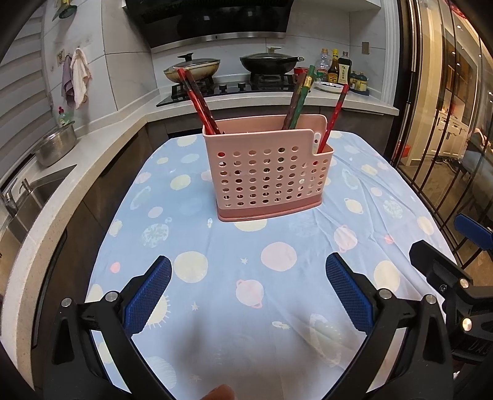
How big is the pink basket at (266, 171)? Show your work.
Real size: about 15.8 cm
Edges: (263, 115), (280, 215)
Size in the image = sqrt((280 - 263)^2 + (215 - 115)^2) = 101 px
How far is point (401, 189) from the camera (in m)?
0.340
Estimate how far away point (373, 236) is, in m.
0.259
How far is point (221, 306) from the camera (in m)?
0.201
